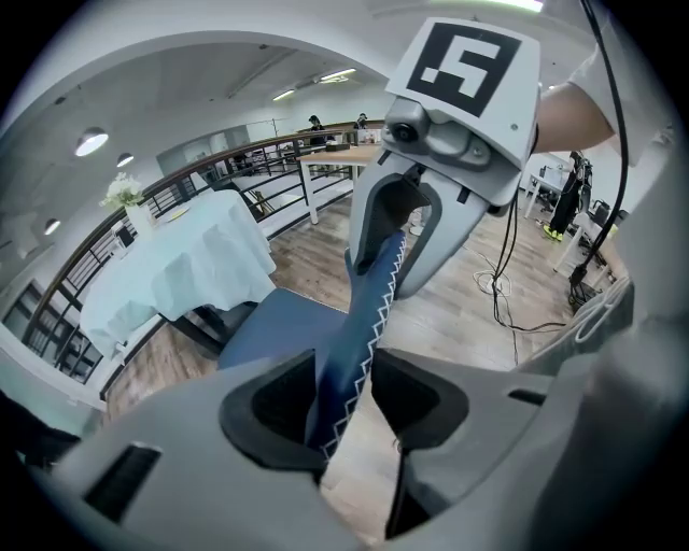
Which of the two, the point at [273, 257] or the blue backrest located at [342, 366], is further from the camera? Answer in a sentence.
Comparing the blue backrest located at [342, 366] and the point at [273, 257], the more distant object is the point at [273, 257].

